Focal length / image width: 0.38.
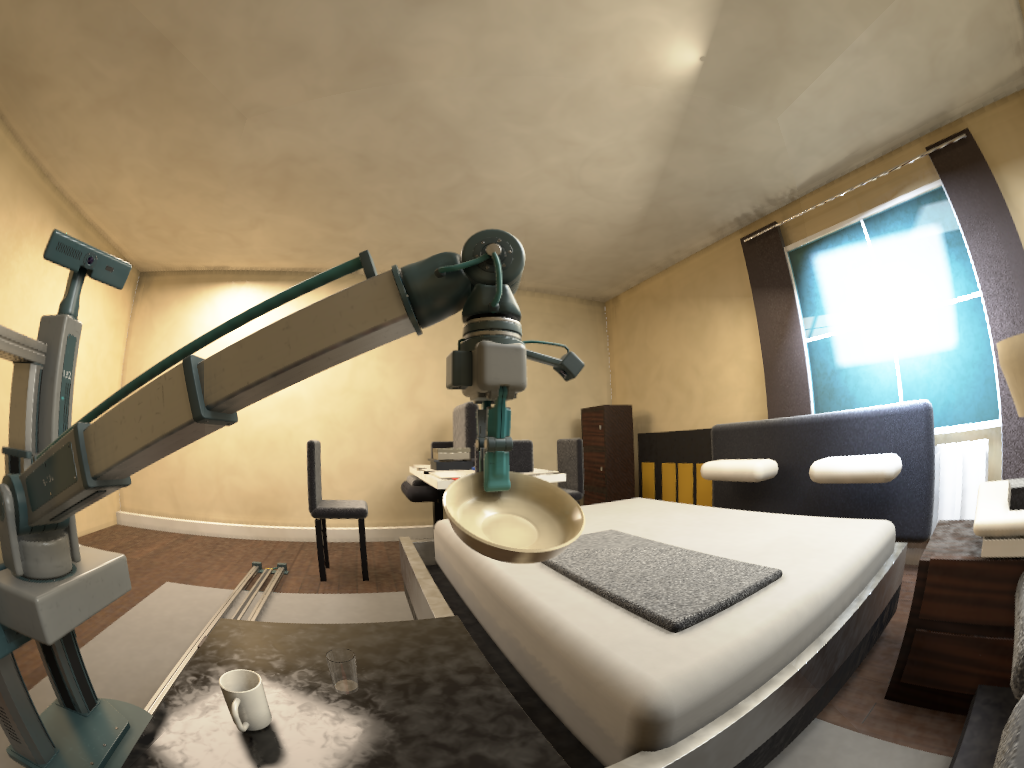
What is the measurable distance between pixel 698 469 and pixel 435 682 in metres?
3.011

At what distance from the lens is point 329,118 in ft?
5.468

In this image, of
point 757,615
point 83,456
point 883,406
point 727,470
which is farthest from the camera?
point 727,470

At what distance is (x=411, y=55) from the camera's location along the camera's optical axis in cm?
134.0

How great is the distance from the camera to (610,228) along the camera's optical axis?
3071mm

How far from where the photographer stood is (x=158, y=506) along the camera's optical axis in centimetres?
265.5

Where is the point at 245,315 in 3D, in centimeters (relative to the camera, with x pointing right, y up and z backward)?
(-31.8, 8.2, -38.9)

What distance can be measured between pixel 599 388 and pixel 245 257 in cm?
420.2

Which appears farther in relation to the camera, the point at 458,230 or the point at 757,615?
the point at 458,230

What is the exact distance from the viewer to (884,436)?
1.570 metres

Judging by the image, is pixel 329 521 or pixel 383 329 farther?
pixel 329 521

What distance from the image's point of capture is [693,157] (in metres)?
2.063

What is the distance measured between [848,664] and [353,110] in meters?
3.167

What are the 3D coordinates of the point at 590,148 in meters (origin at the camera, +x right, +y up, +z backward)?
(0.483, 1.450, -2.085)

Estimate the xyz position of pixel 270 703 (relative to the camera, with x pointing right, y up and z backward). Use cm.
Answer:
(-45.4, -60.0, -46.1)

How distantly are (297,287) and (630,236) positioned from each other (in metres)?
3.302

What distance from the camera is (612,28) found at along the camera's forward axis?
3.917 ft

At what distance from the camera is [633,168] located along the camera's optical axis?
7.395 feet

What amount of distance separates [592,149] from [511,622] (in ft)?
8.040

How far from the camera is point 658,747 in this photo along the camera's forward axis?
16.64 inches

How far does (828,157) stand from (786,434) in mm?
1987

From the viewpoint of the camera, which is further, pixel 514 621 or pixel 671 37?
pixel 671 37

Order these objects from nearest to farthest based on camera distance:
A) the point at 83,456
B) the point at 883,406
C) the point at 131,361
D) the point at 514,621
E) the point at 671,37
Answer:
the point at 83,456 < the point at 514,621 < the point at 671,37 < the point at 883,406 < the point at 131,361
